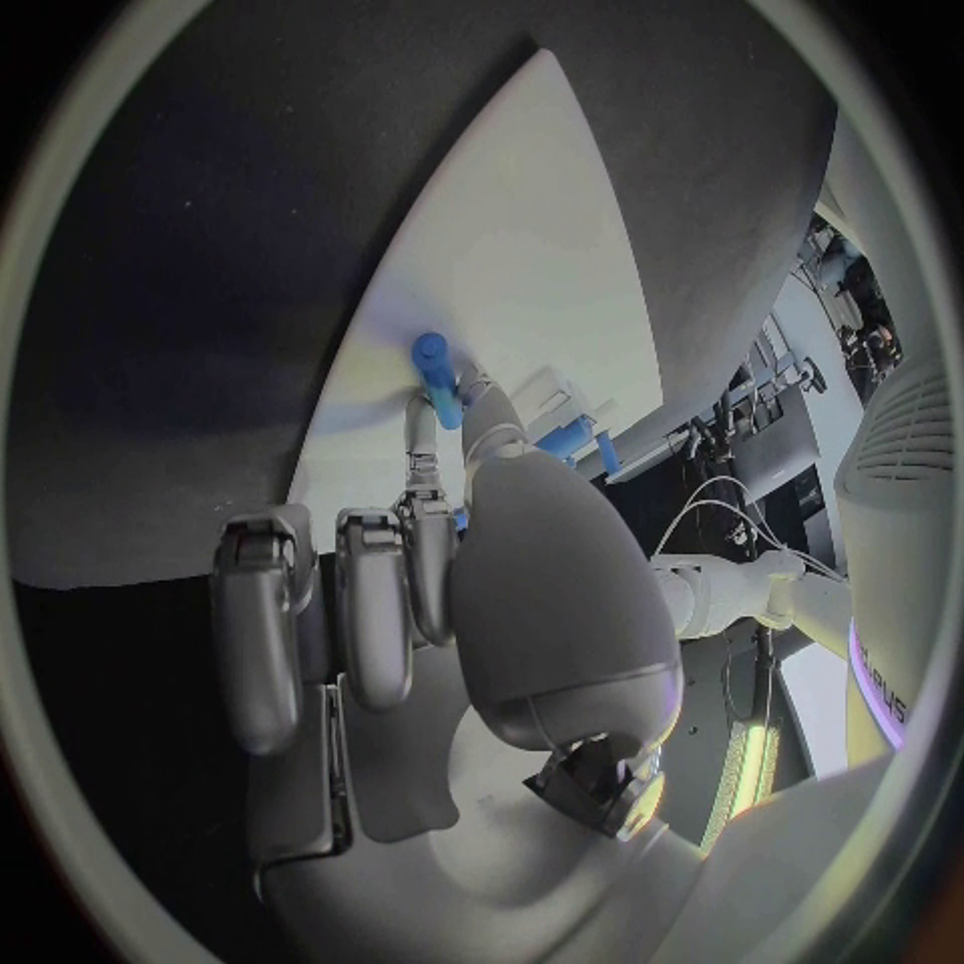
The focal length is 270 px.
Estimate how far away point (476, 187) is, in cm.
5.9
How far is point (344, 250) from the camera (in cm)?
6.3
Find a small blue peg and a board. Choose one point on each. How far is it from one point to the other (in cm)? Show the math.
Small blue peg: pixel (432, 360), depth ≈ 10.1 cm
Board: pixel (523, 223), depth ≈ 7.3 cm
Offset in the image plane ≈ 4.4 cm
Depth offset = 10.1 - 7.3 = 2.8 cm
Distance = sqrt(offset in the image plane^2 + depth offset^2) = sqrt(4.4^2 + 2.8^2) = 5.2 cm
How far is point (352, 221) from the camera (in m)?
0.058
